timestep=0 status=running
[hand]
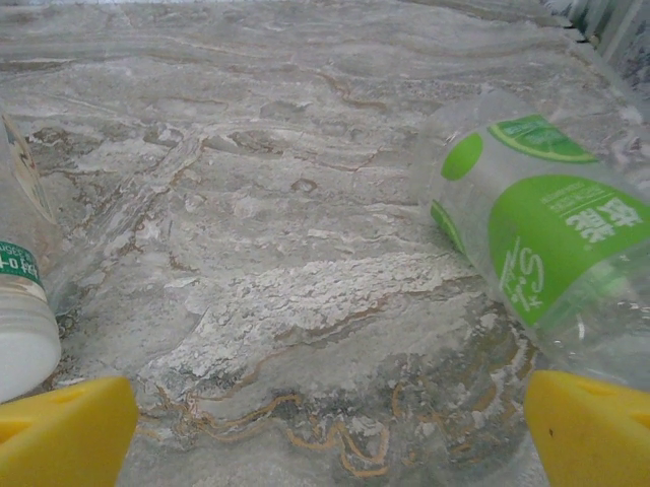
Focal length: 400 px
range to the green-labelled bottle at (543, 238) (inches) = 5.5
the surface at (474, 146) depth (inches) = 6.5
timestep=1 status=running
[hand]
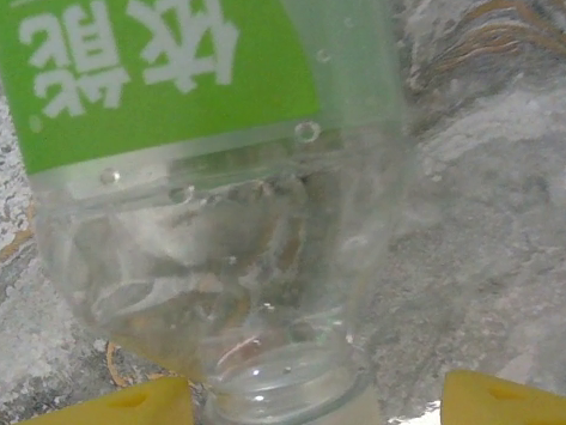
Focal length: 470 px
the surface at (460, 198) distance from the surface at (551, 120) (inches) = 1.1
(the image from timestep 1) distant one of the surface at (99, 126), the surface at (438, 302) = surface at (438, 302)
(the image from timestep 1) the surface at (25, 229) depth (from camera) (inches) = 4.7
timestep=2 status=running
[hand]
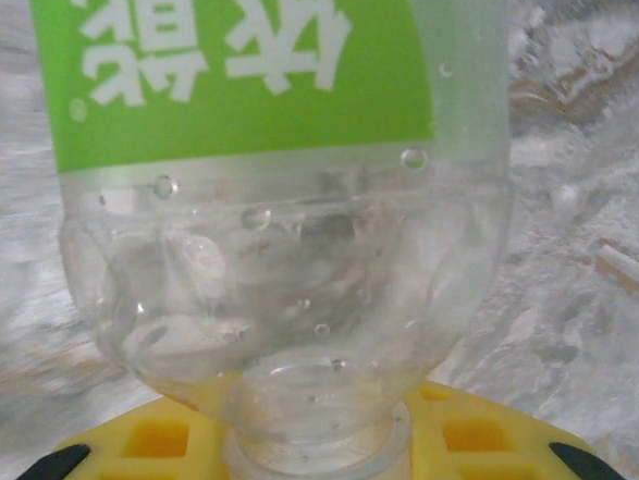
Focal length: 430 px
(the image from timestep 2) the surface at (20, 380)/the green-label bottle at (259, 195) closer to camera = green-label bottle at (259, 195)
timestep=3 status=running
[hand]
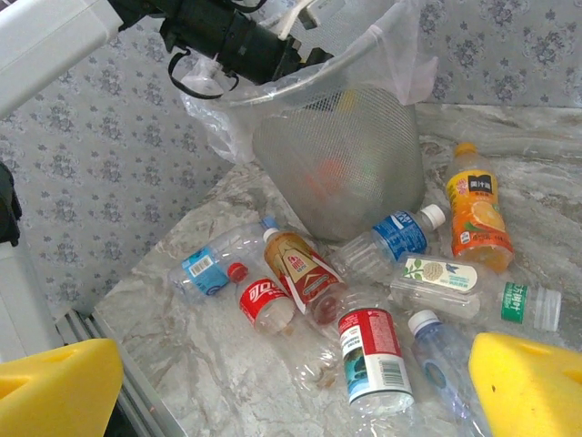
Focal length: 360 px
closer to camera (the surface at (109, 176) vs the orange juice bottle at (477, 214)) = orange juice bottle at (477, 214)
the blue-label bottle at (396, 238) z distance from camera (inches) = 17.5
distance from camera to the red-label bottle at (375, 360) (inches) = 13.8
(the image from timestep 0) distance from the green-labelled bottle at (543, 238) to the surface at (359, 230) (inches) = 3.6
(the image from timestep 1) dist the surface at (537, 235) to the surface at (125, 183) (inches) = 3.8
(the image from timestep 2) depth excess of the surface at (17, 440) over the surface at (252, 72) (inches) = 4.3
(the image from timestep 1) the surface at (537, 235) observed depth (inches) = 4.4
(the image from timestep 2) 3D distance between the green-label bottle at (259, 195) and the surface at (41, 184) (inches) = 5.7
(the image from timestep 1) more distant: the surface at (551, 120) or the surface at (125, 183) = surface at (551, 120)
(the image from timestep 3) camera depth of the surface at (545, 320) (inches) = 13.2
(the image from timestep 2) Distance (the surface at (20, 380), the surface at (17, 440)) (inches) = 0.9
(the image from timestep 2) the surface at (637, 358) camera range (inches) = 6.5
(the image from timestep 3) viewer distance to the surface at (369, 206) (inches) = 18.7
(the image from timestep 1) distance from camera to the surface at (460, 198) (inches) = 4.4
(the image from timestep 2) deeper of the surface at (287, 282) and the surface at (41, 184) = surface at (41, 184)
